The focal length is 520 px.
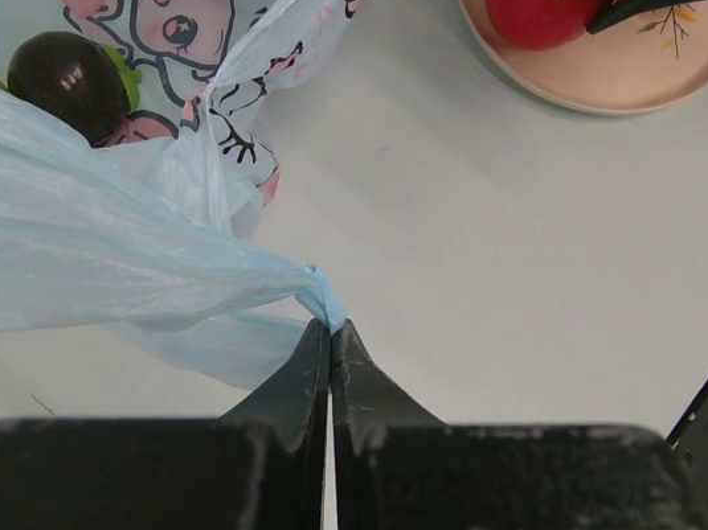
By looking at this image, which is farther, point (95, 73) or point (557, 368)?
point (557, 368)

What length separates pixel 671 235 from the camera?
0.35m

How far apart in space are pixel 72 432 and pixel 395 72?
350 mm

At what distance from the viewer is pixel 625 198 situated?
348mm

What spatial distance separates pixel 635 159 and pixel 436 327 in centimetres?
17.6

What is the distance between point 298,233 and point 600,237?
0.645 ft

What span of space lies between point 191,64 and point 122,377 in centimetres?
20.9

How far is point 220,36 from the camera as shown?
0.34m

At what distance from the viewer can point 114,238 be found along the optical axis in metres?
0.16

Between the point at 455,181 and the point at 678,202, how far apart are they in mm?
149

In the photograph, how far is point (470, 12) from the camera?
13.73 inches

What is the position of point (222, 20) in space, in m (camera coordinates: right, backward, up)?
(-0.089, -0.347, 0.165)

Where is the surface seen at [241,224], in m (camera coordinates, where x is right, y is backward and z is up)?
(-0.072, -0.327, 0.026)

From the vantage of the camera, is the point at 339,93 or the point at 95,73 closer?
the point at 95,73

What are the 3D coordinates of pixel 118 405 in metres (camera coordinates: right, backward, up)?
(-0.146, -0.313, -0.086)

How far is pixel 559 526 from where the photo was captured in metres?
0.03

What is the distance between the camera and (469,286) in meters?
0.33

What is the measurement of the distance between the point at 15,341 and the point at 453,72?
1.096 feet

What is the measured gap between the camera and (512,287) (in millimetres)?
336

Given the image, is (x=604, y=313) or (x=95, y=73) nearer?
(x=95, y=73)

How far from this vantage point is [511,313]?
33.3cm
